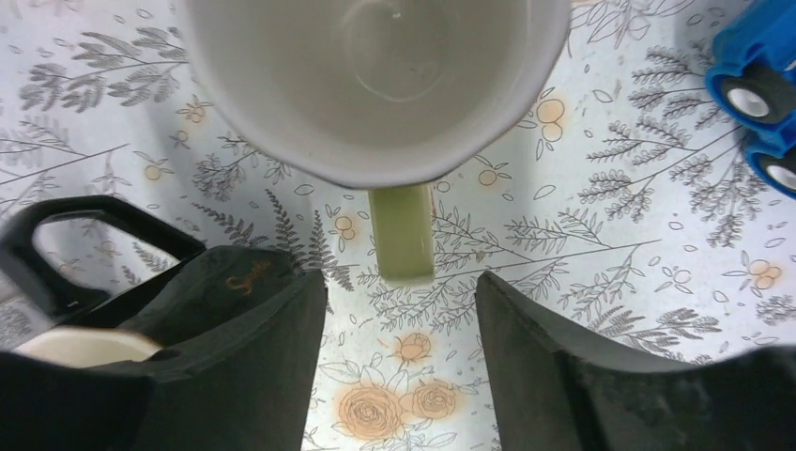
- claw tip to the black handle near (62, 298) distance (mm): 107
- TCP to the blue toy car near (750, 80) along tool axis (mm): 53
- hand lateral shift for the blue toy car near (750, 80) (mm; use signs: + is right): +127
